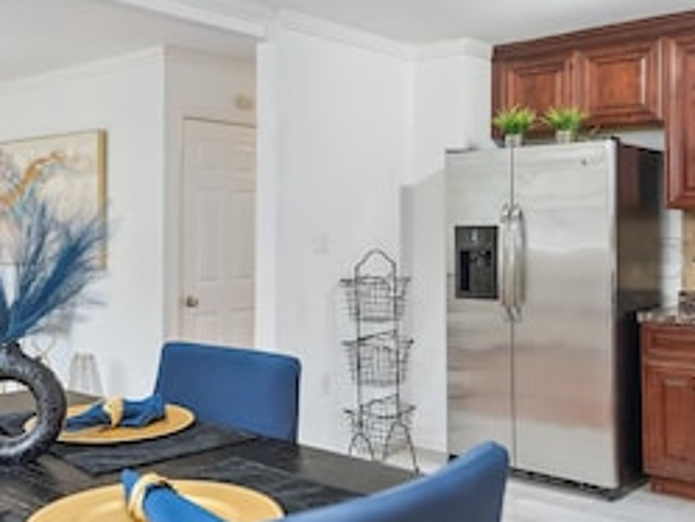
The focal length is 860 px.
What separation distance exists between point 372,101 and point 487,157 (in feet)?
2.28

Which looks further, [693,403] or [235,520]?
[693,403]

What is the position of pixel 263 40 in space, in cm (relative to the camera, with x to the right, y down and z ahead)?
(-41, -104, 400)

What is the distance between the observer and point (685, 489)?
4.11 meters

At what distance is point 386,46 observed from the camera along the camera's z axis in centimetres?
463

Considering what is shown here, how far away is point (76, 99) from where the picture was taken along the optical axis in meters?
5.30

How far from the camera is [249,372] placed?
219 cm

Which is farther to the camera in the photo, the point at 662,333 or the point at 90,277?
the point at 662,333

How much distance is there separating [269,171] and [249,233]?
1333 mm

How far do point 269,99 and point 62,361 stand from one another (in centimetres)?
241

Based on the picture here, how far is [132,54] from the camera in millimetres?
4909

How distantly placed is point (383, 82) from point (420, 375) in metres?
1.61

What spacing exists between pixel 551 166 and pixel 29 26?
8.83ft

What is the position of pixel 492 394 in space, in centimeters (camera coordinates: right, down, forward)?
(69, 65, 438)

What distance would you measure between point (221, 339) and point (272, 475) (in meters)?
3.72

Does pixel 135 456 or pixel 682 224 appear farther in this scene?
pixel 682 224

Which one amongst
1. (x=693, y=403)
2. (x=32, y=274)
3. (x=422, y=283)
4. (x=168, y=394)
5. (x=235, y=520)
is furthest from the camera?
(x=422, y=283)

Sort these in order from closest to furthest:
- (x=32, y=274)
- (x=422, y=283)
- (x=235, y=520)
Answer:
(x=235, y=520) → (x=32, y=274) → (x=422, y=283)

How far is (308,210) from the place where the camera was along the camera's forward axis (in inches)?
167

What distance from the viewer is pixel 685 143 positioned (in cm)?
425

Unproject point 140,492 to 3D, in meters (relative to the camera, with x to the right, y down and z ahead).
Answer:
(-0.32, 0.35, 1.28)

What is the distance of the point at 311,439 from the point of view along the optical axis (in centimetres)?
434

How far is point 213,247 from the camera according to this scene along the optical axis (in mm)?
5106
